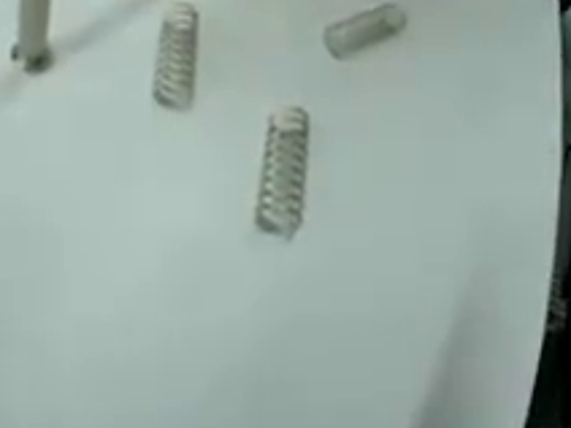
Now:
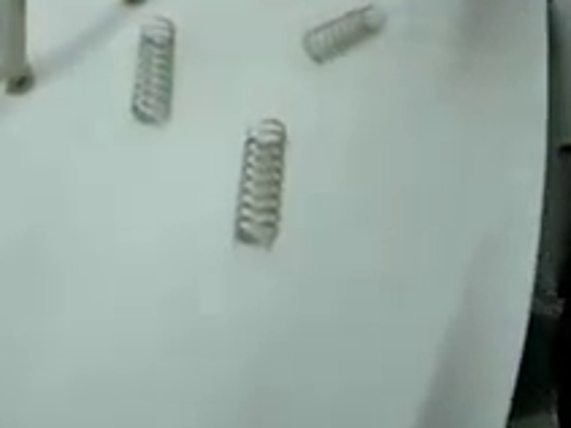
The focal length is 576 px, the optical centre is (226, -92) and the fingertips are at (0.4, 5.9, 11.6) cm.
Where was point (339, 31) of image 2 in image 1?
[360, 27]
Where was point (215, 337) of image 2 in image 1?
[232, 325]
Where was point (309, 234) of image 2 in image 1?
[327, 224]
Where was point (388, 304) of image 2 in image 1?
[406, 298]
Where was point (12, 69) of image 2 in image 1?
[31, 47]
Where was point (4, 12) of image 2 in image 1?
out of view
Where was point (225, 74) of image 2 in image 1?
[248, 63]
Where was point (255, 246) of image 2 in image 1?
[275, 234]
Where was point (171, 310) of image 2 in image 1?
[188, 296]
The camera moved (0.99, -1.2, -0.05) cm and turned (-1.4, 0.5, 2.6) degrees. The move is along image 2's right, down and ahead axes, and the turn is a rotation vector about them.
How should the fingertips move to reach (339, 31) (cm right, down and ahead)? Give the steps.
Same point in image 1: (360, 27)
Lens distortion: small
Without the rotation = (360, 27) rotated by (1.4, -0.5, -2.6) degrees = (359, 6)
Parallax in y = 6 - 31 = -25 px
Pixels from centre = 6 - (-92) = 98 px
Depth = (focal length * move down - pixels from centre * move ahead) / parallax = (576 * (-1.2) - 98 * (-0.05)) / (-25) = (-691.2 - (-4.9)) / (-25) = -686.3 / (-25) = 27.5 cm
Right of the camera ≈ 5.5 cm
Down from the camera ≈ 6.0 cm
Offset = (right, down, depth) - fingertips = (5.5, 6.0, 27.5) - (0.4, 5.9, 11.6) = (5.1, 0.1, 15.9) cm
Is that point where the fingertips would close? no
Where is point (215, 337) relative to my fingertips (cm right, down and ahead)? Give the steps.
Same point in image 1: (232, 325)
Lens distortion: too large to triangulate
Depth by eye ≈ 14.1 cm
Right of the camera ≈ -0.4 cm
Down from the camera ≈ 13.2 cm
Offset = (right, down, depth) - fingertips = (-0.4, 13.2, 14.1) - (0.4, 5.9, 11.6) = (-0.8, 7.3, 2.5) cm
Is that point where the fingertips would close? no
